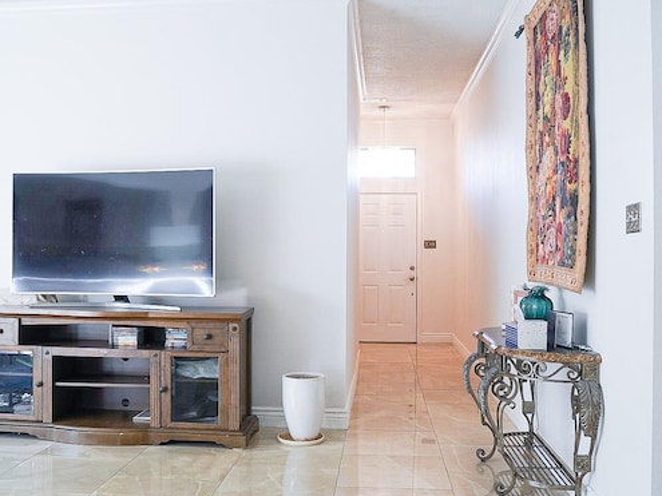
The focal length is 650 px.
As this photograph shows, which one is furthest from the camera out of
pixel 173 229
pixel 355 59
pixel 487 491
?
pixel 355 59

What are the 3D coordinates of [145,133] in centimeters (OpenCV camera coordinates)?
(-123, -76, 423)

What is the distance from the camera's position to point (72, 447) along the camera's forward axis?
368 cm

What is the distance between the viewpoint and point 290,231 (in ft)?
13.5

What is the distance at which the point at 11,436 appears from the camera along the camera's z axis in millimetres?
3872

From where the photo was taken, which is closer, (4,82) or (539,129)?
(539,129)

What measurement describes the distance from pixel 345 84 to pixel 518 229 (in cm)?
144

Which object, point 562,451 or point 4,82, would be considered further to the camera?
point 4,82

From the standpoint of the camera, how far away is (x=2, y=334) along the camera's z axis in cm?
384

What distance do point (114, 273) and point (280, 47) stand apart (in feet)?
5.80

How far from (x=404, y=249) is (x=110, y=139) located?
4.47 metres

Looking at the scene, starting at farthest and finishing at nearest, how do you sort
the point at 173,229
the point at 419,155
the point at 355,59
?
the point at 419,155, the point at 355,59, the point at 173,229

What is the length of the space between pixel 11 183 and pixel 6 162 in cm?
17

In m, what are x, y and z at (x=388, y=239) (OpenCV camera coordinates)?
(0.71, -0.10, 7.98)

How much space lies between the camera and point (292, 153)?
4.12 meters

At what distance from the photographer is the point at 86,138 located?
14.0 ft

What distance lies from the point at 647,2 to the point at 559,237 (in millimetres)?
1163

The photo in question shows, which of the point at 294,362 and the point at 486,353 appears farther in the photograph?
the point at 294,362

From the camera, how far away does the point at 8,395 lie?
390 centimetres

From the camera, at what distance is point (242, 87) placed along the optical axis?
4.16 metres

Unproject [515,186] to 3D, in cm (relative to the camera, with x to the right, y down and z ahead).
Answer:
(120, -40, 421)

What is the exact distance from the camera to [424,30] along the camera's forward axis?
15.9 feet

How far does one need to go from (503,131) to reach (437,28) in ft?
3.02
